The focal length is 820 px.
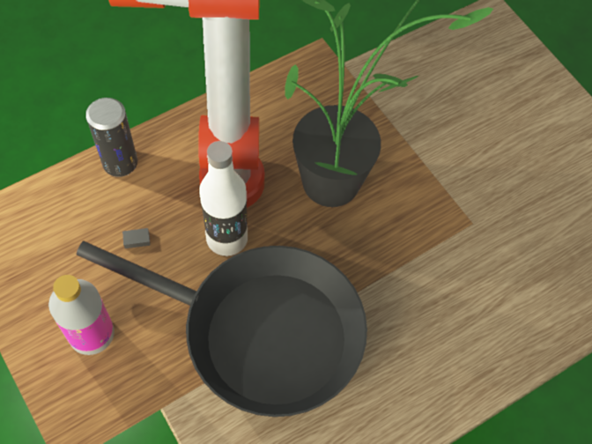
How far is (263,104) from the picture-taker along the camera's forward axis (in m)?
1.307

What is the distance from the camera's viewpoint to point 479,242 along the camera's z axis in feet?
3.958

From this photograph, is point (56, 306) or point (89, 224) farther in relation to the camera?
point (89, 224)

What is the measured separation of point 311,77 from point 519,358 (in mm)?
550

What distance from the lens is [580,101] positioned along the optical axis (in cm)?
133.3

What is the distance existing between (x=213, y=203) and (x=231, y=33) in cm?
21.7

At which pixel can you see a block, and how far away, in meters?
(136, 238), 1.176 meters

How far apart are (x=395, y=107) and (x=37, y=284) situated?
2.002 feet

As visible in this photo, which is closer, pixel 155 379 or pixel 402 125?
pixel 155 379

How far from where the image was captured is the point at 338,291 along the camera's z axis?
1135 millimetres

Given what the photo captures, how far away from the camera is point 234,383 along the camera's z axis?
109.1 centimetres

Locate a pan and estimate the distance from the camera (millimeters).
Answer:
(265,326), 1129 millimeters

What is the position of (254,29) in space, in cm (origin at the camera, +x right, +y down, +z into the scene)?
(-11.0, -50.6, 215.7)

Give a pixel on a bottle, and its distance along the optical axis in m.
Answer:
(224, 203), 1.052 m

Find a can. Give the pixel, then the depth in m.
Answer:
(112, 136), 1.138 m

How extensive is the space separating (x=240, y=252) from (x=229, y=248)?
0.027 meters

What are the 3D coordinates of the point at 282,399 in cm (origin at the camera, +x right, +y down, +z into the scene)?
(-1.8, 23.4, 108.3)

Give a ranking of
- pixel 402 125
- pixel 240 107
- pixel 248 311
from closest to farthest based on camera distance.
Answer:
pixel 240 107 → pixel 248 311 → pixel 402 125

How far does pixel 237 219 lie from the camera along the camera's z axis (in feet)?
3.599

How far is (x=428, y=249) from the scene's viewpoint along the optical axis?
1.197 m

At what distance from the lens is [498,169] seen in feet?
4.156
